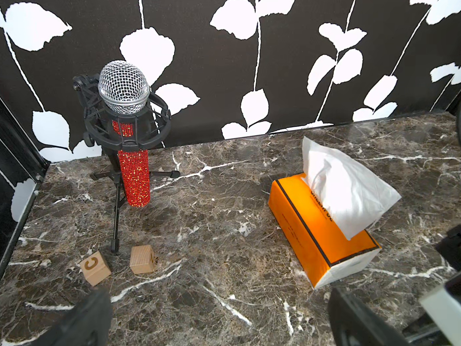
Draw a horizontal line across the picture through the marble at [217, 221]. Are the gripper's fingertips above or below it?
below
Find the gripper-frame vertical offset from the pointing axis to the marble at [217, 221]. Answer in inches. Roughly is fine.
down: 7 in
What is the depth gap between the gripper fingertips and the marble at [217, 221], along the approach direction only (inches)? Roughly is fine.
11 in
